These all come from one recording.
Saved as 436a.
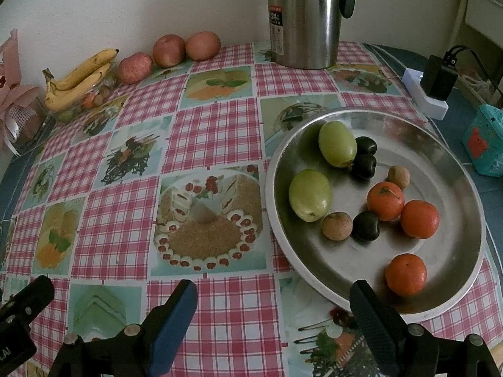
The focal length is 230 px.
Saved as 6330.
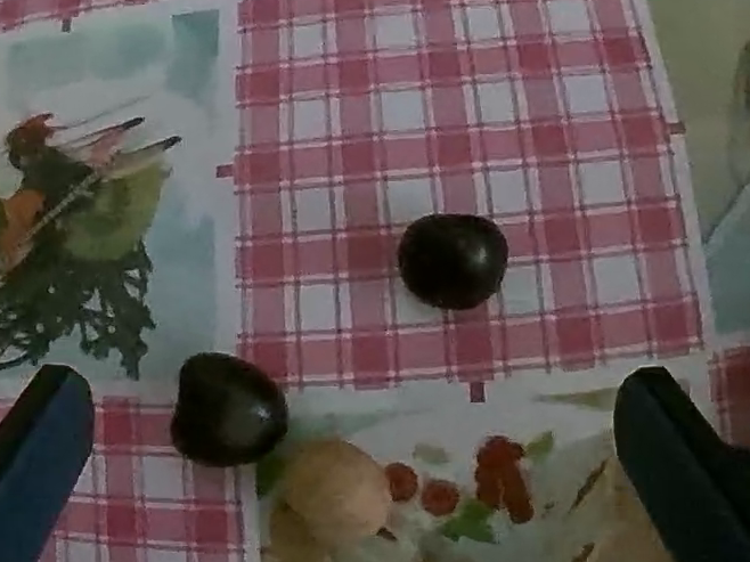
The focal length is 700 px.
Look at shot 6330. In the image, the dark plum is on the left.
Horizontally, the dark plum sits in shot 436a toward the right.
